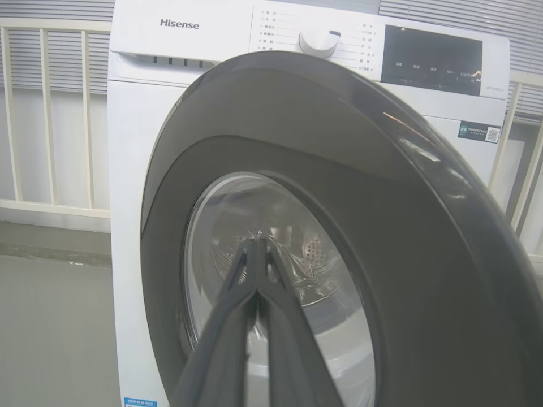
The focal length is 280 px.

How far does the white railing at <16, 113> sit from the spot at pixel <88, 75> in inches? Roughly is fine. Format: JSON {"estimate_in": 15}
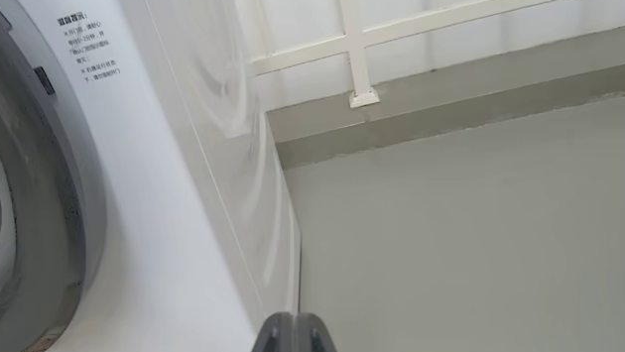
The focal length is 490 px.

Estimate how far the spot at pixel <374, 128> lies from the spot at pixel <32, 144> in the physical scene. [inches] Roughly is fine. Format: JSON {"estimate_in": 35}
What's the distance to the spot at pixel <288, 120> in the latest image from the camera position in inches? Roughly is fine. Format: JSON {"estimate_in": 49}
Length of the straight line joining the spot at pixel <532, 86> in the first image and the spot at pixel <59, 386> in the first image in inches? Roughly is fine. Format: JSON {"estimate_in": 67}
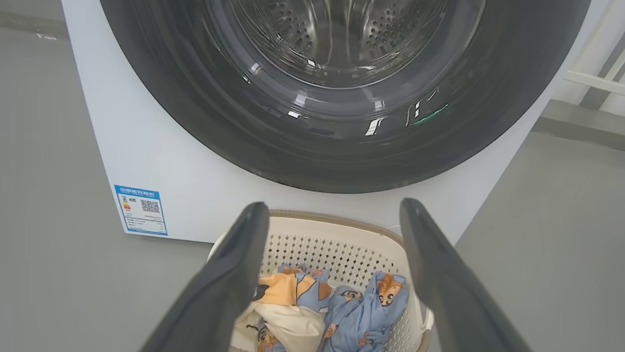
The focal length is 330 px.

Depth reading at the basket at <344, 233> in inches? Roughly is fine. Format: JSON {"estimate_in": 21}
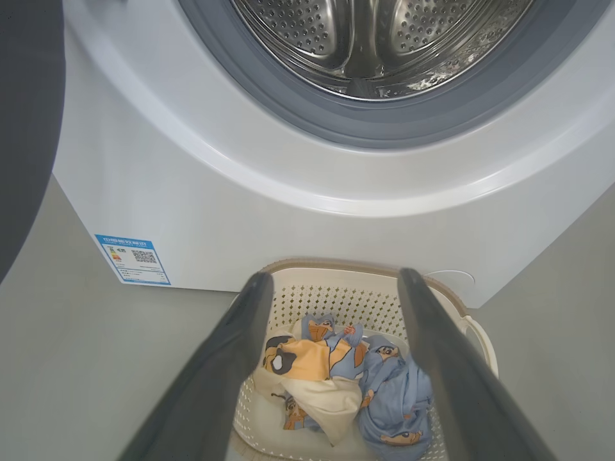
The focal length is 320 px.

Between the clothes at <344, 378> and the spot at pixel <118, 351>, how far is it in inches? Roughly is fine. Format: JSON {"estimate_in": 12}
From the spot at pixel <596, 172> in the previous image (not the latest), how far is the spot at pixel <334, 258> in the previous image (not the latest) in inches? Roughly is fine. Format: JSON {"estimate_in": 41}
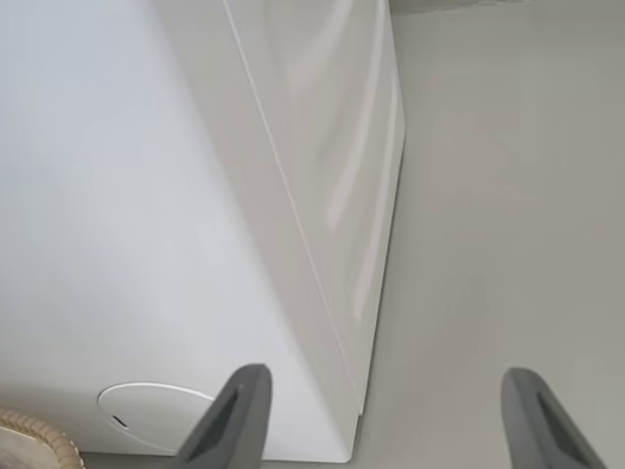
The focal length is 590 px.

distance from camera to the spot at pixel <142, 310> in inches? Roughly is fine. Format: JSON {"estimate_in": 12}
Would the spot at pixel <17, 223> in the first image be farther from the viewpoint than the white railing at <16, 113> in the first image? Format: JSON {"estimate": true}
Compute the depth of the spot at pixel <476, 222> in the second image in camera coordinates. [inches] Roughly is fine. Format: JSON {"estimate_in": 33}
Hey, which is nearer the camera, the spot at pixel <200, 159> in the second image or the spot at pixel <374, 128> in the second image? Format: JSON {"estimate": "spot at pixel <200, 159> in the second image"}
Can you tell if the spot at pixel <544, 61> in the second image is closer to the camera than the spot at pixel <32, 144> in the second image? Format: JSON {"estimate": false}
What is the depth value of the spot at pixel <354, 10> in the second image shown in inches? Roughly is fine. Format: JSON {"estimate_in": 45}
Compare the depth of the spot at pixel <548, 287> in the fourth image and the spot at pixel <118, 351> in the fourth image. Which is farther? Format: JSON {"estimate": "spot at pixel <548, 287> in the fourth image"}
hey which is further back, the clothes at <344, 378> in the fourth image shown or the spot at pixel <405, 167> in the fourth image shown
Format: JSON {"estimate": "clothes at <344, 378> in the fourth image shown"}
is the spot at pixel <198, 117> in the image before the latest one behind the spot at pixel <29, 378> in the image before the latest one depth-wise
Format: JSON {"estimate": false}
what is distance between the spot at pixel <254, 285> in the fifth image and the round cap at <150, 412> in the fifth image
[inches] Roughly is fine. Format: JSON {"estimate_in": 6}
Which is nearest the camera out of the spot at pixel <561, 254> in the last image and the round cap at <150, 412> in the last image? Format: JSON {"estimate": "round cap at <150, 412> in the last image"}
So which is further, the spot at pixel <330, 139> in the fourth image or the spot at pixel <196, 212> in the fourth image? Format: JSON {"estimate": "spot at pixel <196, 212> in the fourth image"}
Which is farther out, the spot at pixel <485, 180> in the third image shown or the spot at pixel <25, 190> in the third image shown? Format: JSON {"estimate": "spot at pixel <25, 190> in the third image shown"}
